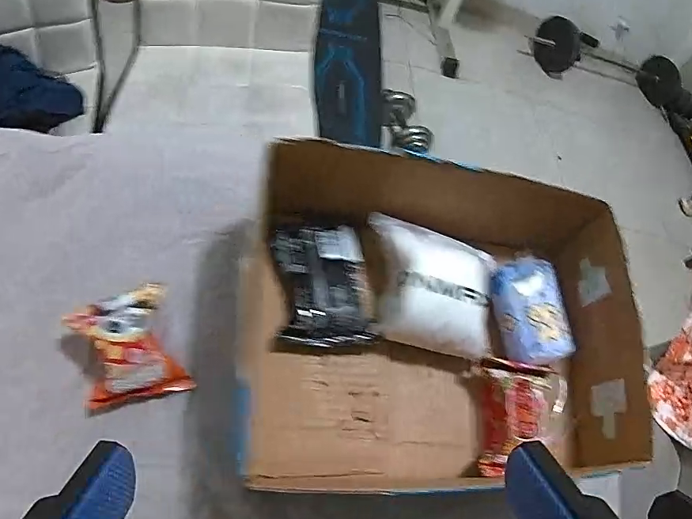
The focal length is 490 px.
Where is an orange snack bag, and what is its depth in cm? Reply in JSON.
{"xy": [118, 323], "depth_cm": 34.9}
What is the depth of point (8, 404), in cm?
34.7
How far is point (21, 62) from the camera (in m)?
0.767
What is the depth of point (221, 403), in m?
0.384
